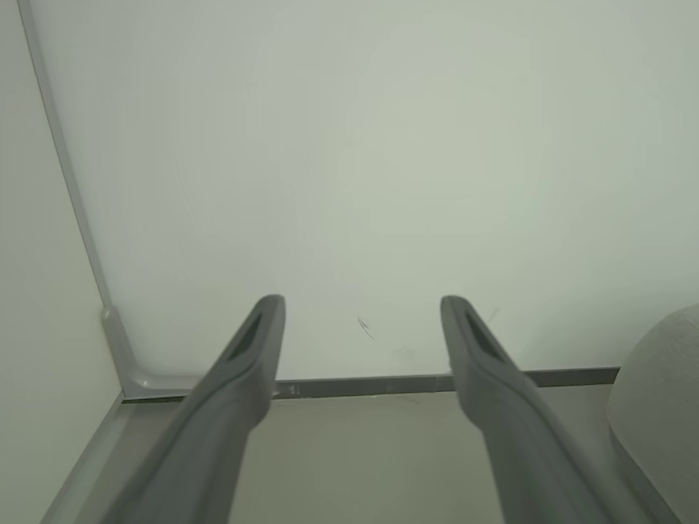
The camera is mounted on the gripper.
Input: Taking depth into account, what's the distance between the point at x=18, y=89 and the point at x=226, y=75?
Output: 30.0 cm.
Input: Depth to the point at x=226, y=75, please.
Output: 63.8 cm.
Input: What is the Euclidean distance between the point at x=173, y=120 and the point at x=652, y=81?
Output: 81.1 cm.
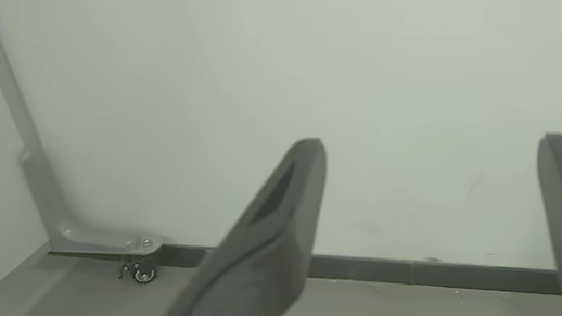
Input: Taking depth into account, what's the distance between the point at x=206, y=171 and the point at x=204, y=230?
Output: 13.1 cm.
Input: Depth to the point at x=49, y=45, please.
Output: 95.6 cm.
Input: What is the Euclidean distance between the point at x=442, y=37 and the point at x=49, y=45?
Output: 63.5 cm.
